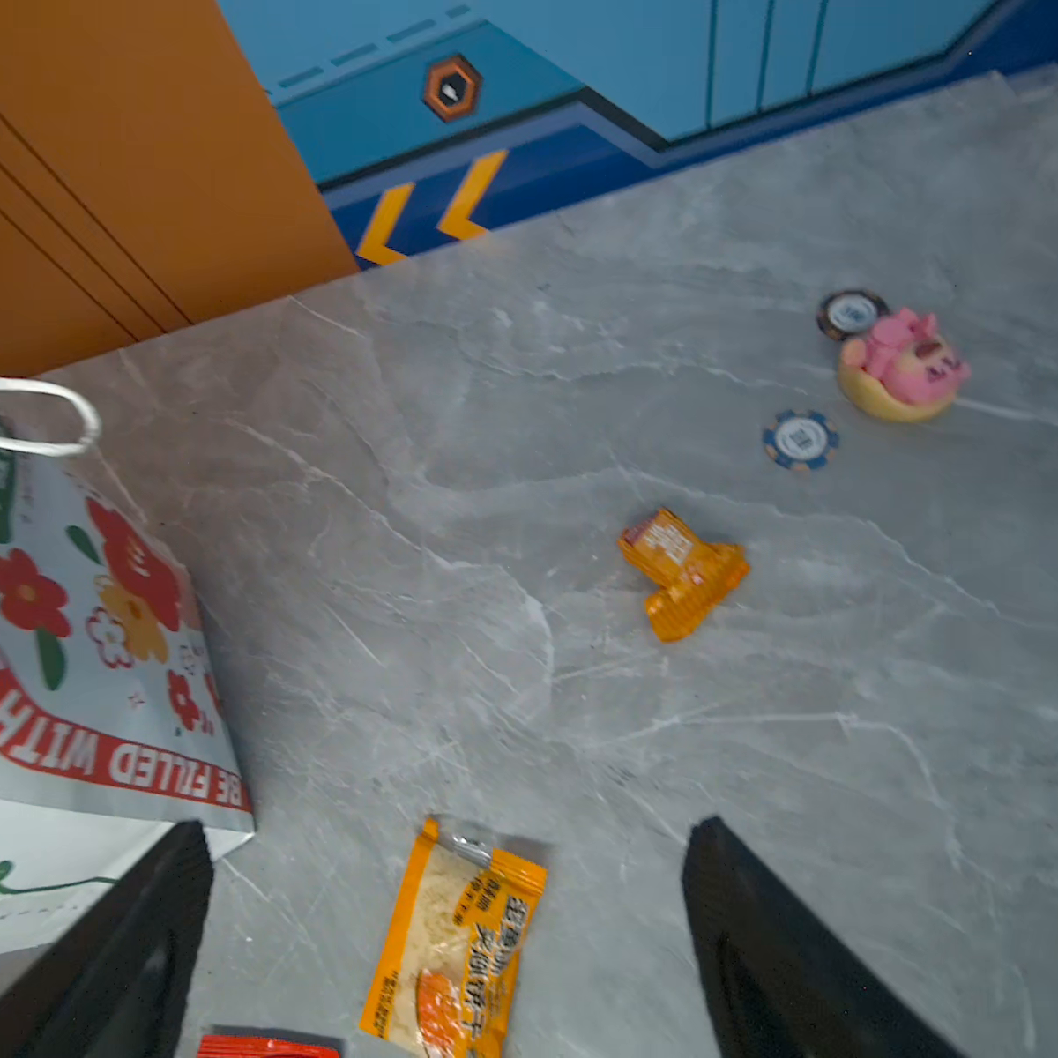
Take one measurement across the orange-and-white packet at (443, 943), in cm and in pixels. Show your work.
Real size: about 6.9 cm
Edges: (390, 927), (517, 965)
Size in pixels = sqrt((517 - 390)^2 + (965 - 927)^2) = 133 px
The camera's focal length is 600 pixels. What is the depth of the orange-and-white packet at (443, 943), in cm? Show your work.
Depth = focal length * real size / size in pixels = 600 * 6.9 / 133 = 31.1 cm
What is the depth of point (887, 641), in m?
0.313
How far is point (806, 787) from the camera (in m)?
0.299
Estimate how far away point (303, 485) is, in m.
0.484
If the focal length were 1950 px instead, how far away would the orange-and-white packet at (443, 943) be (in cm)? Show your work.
Depth = focal length * real size / size in pixels = 1950 * 6.9 / 133 = 101.2 cm
